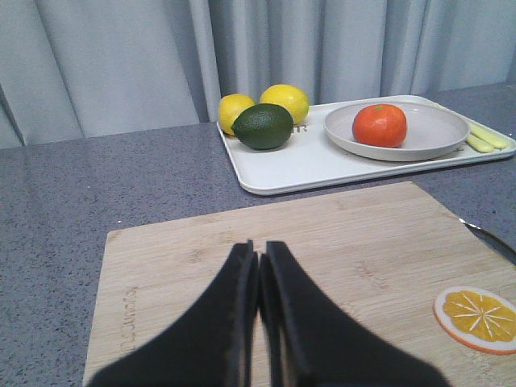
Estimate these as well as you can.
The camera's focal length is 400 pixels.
> Should a planner that only sees the right half of the picture be able to grasp the plate @ column 436, row 131?
yes
> Is a left pan the correct fix for the plate @ column 436, row 131 being off-centre?
no
